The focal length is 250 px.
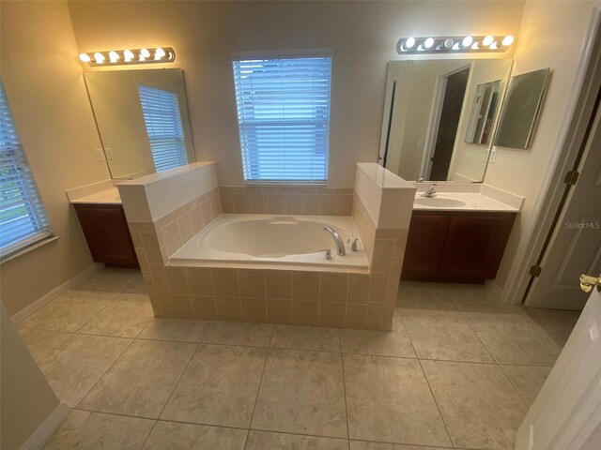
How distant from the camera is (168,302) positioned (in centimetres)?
182

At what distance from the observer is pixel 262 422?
3.95ft

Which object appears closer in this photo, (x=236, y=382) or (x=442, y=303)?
(x=236, y=382)

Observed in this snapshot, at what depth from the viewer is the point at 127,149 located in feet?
8.28

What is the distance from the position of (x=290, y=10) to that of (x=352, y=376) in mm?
2681

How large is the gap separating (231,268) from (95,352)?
3.31 ft

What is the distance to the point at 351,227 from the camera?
2305mm

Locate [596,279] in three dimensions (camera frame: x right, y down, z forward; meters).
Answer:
(0.89, 0.17, 0.74)

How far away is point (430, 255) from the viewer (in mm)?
2107

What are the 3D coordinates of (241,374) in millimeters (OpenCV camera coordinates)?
(-343, 876, 1440)

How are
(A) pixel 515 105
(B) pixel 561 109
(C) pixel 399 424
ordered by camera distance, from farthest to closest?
(A) pixel 515 105, (B) pixel 561 109, (C) pixel 399 424

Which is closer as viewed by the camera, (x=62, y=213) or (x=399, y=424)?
(x=399, y=424)

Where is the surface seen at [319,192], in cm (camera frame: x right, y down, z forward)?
(19, -33, 249)

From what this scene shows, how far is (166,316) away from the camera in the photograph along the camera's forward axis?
6.15ft

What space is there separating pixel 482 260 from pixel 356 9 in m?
2.27

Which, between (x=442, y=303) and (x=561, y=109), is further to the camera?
(x=442, y=303)

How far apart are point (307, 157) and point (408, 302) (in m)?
1.59

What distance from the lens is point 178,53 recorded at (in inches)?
85.7

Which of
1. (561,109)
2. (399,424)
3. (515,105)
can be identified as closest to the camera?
(399,424)

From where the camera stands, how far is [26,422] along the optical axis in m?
1.06

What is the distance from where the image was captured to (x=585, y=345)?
0.78 metres

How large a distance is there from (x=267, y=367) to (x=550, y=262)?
214 cm

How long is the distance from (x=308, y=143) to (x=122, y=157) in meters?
1.93
